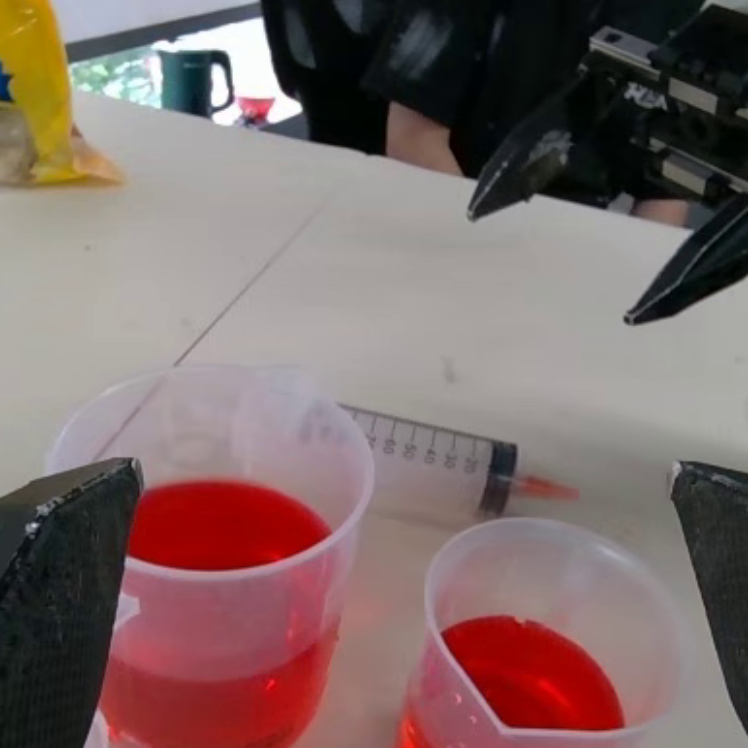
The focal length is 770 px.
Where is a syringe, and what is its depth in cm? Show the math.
Position in the image: (436, 473)
Endpoints: (446, 520), (464, 432)
Apparent size = sqrt((464 - 446)**2 + (520 - 432)**2) = 90 px
Real size ~ 4.1 cm
Depth = focal length * real size / apparent size = 770 * 4.1 / 90 = 35.1 cm
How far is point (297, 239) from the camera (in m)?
0.563
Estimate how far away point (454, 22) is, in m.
0.858
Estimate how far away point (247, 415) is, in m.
0.261
